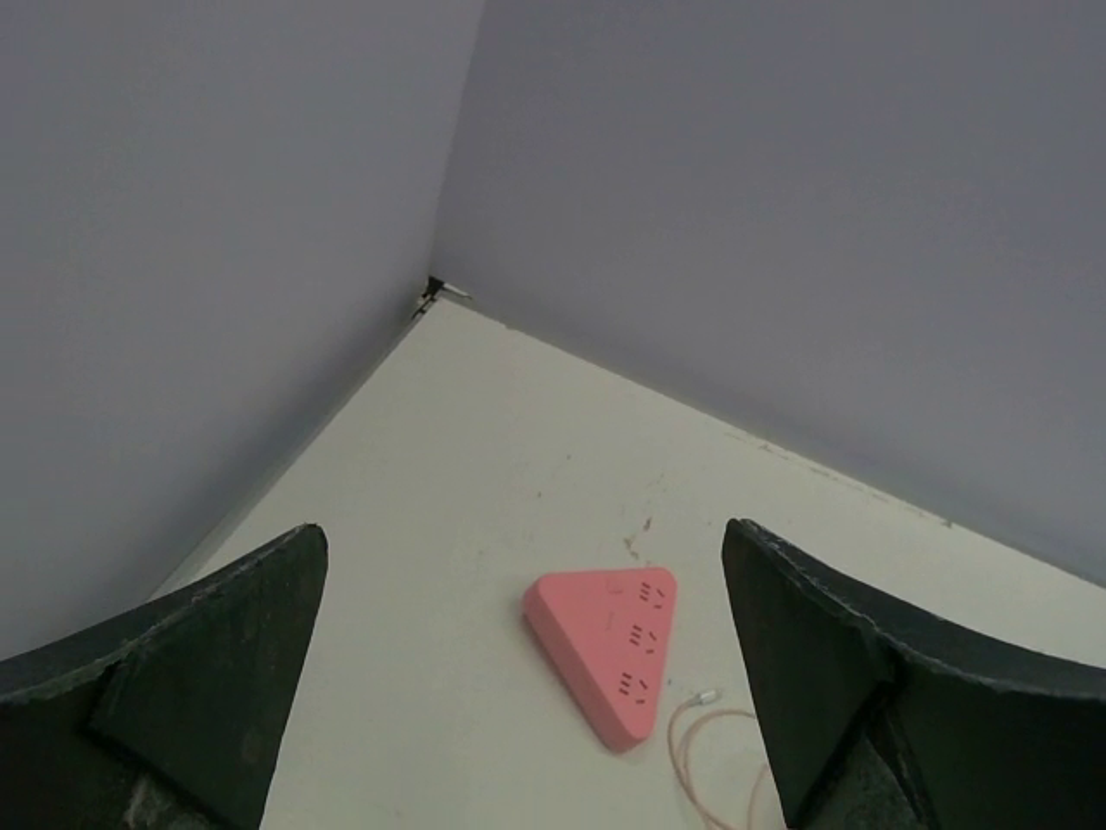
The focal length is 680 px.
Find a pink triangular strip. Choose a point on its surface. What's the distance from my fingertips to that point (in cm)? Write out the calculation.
Where the fingertips would meet: pixel (526, 532), depth ≈ 14.8 cm
Pink triangular strip: pixel (605, 644), depth ≈ 49.3 cm
Ahead = object depth - fingertip depth = 49.3 - 14.8 = 34.5 cm
Right of the fingertips ≈ 3.9 cm
Down from the fingertips ≈ 13.9 cm
Distance = √(ahead² + right² + down²) = √(34.5² + 3.9² + 13.9²) = 37.4 cm
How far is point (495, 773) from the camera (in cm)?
44.4
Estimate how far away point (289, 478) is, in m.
0.558
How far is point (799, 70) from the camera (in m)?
0.589
